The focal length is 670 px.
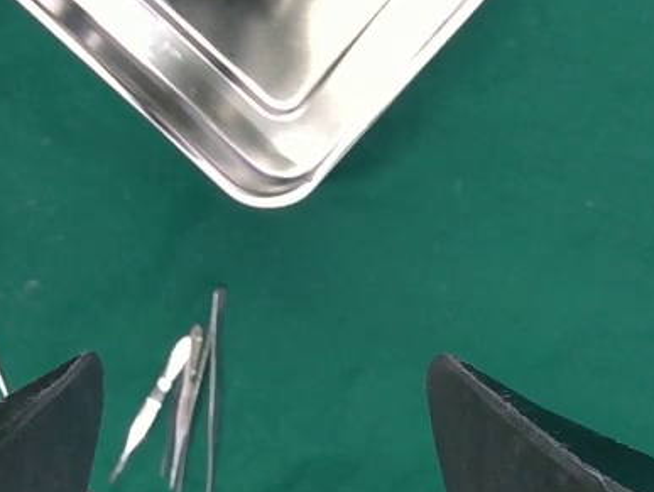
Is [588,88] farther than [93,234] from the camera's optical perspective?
No

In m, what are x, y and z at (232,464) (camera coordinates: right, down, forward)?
(-0.056, 0.129, 0.383)

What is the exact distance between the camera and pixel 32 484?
10.0 cm

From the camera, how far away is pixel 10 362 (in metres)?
0.39

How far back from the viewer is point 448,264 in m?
0.34

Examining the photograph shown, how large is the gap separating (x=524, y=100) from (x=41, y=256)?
0.895ft

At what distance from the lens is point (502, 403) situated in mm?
111

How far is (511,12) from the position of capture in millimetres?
318

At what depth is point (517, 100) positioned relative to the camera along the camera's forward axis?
325 mm

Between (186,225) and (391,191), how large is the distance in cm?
11.1

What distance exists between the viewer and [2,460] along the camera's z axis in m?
0.09

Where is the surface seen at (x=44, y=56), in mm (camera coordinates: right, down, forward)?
(-152, -102, 351)

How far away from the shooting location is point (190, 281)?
365mm

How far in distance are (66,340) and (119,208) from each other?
0.09 meters

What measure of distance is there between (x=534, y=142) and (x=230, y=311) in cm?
17.8

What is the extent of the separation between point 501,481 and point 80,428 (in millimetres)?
79

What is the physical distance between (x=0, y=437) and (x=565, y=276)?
0.971ft

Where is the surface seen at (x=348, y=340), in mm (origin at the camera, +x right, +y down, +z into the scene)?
(11, 51, 359)

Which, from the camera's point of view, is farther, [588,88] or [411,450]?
[411,450]

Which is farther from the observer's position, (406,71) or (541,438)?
(406,71)

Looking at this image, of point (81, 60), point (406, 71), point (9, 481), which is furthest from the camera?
point (81, 60)

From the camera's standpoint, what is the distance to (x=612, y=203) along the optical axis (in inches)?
12.91

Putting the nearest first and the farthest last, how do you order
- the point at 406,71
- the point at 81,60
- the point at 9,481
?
the point at 9,481
the point at 406,71
the point at 81,60
